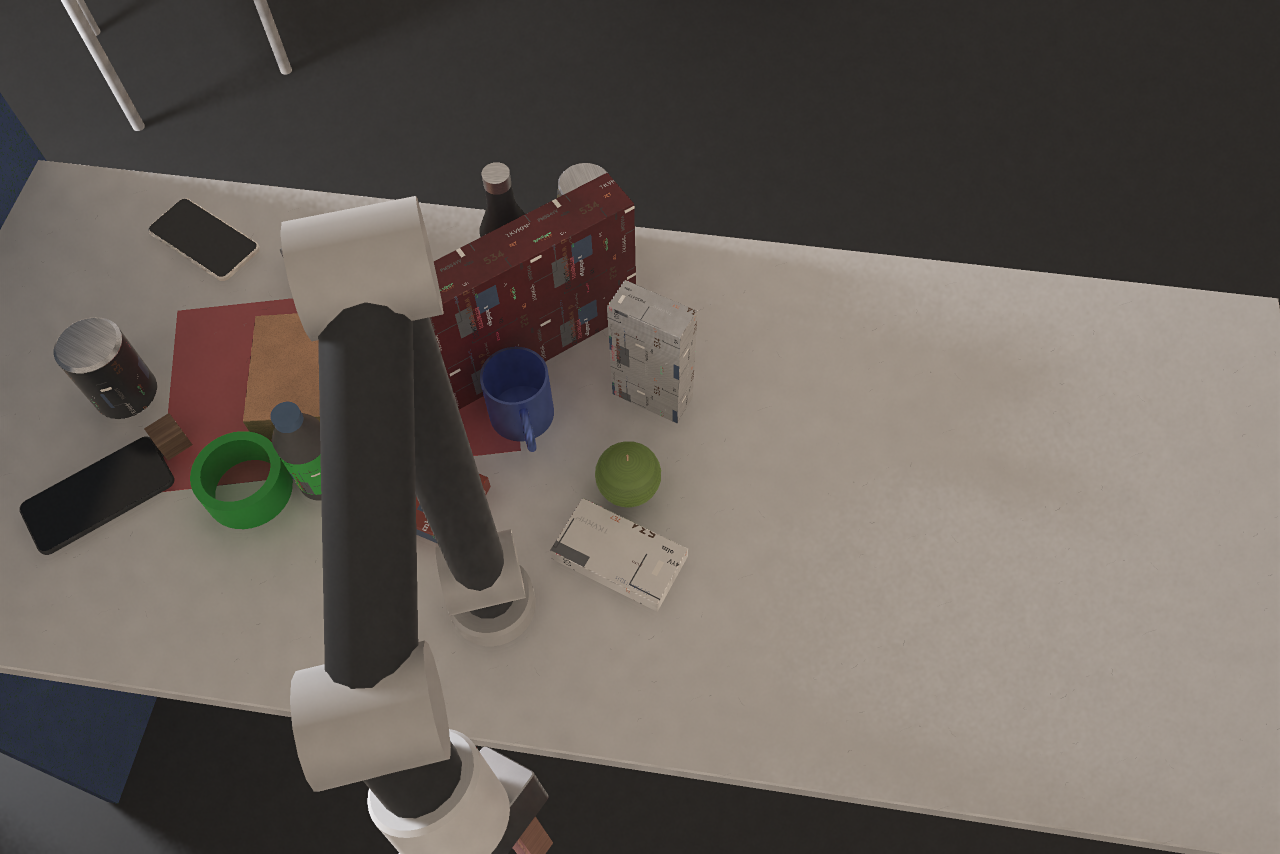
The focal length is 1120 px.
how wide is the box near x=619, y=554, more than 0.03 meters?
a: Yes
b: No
a: Yes

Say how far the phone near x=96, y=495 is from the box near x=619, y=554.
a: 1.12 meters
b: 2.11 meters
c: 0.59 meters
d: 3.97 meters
c: 0.59 meters

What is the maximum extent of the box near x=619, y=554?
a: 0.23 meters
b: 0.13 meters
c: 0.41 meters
b: 0.13 meters

